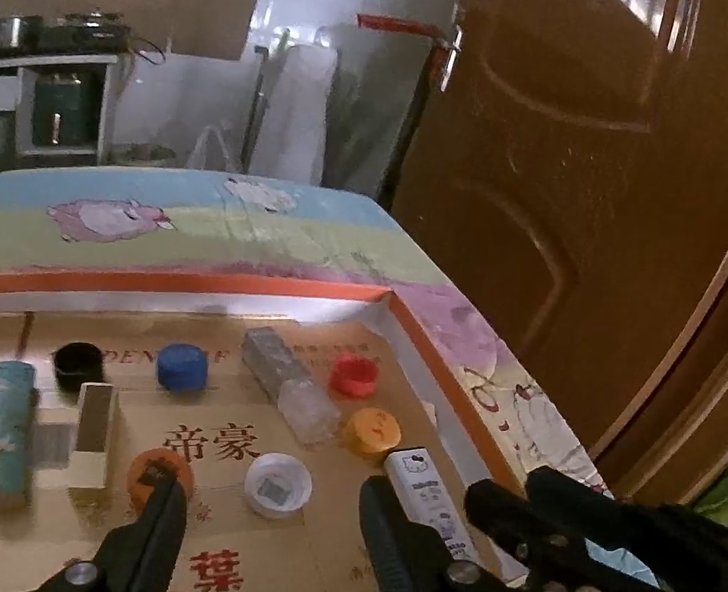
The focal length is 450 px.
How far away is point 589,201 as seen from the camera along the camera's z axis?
0.63m

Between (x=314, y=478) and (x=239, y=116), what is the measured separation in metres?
1.99

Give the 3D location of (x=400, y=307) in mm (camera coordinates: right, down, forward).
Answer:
(27, 8, 332)

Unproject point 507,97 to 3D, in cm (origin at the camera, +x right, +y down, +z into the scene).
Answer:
(30.5, -40.8, 81.3)

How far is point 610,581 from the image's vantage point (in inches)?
3.47

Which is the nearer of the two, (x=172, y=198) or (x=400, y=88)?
(x=172, y=198)

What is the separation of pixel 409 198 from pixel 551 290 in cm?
54.4

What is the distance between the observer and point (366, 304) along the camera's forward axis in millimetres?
338

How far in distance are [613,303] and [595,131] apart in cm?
27.4

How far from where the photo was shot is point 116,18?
3.935 ft

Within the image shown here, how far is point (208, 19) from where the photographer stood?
1619mm

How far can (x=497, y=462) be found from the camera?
0.758ft

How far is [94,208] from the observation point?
38.8 centimetres

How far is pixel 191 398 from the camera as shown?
222mm

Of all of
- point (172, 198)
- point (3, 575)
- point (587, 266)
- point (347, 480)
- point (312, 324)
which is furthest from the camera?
point (587, 266)

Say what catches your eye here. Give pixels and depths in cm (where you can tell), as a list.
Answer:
- orange cap (156,475)
- teal tube (9,439): 14.4 cm
- cream box (94,439): 15.8 cm
- brown door (606,157): 59.8 cm
- white cap (279,479): 19.6 cm
- clear plastic box (288,385)

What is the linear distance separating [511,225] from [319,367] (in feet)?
2.06
